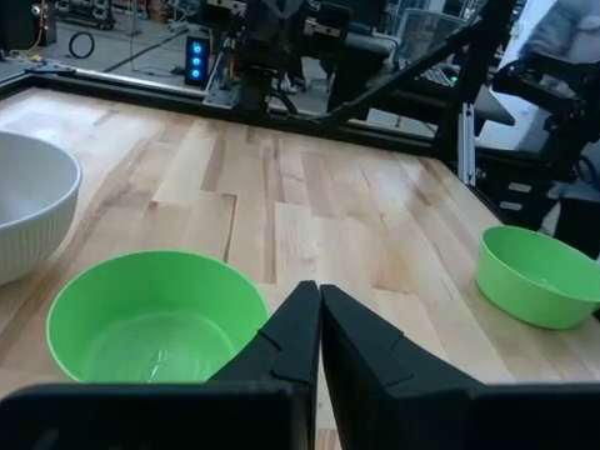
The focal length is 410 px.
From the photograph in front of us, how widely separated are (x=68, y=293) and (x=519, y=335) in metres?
0.348

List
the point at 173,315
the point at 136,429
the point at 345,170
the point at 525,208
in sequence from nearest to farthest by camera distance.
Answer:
the point at 136,429 → the point at 173,315 → the point at 345,170 → the point at 525,208

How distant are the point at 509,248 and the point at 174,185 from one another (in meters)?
0.363

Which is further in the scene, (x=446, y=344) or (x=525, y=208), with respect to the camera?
(x=525, y=208)

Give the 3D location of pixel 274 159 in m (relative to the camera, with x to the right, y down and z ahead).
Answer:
(-0.038, -0.094, 0.582)

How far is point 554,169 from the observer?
806mm

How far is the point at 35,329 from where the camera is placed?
23.9 cm

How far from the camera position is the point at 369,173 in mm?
620

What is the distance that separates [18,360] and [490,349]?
1.085 ft

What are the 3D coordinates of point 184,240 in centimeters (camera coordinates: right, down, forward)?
(-10.6, 1.4, 36.6)

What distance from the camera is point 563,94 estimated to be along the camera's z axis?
0.781m

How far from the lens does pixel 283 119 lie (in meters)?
0.697

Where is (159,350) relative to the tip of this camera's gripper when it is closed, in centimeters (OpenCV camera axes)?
(-8.6, 5.2, 11.7)

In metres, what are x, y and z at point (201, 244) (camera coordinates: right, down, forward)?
(-0.090, 0.018, 0.366)

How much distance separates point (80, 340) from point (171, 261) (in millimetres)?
72

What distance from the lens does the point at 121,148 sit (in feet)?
1.657

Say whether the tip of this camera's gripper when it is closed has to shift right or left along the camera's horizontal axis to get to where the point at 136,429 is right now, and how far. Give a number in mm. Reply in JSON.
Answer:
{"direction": "left", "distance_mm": 20}

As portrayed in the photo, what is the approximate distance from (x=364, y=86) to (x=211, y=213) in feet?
2.270

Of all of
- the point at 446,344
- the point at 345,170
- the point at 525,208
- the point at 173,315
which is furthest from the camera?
the point at 525,208

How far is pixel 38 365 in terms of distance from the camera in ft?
0.721

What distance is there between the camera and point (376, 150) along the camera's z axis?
2.368 ft

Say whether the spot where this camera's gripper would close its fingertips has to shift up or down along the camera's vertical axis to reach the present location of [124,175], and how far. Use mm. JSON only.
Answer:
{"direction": "up", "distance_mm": 76}

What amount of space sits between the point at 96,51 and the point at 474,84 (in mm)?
3458

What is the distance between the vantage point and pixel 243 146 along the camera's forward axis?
600 mm

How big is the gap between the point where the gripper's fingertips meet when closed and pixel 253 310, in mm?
143

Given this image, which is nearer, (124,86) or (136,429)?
(136,429)

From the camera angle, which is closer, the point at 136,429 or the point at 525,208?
the point at 136,429
